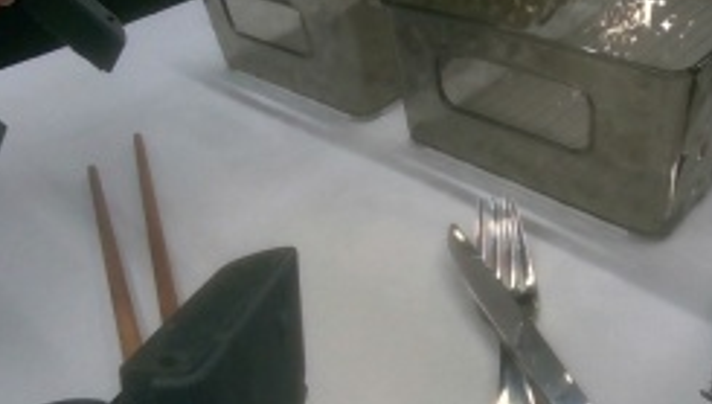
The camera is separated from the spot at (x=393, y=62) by 362 mm.
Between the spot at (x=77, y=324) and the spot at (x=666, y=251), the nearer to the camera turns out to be the spot at (x=666, y=251).
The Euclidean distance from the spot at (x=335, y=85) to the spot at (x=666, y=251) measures 207 mm.
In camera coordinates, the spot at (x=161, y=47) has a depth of 513 mm.
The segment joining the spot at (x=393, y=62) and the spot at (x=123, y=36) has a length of 139 mm.
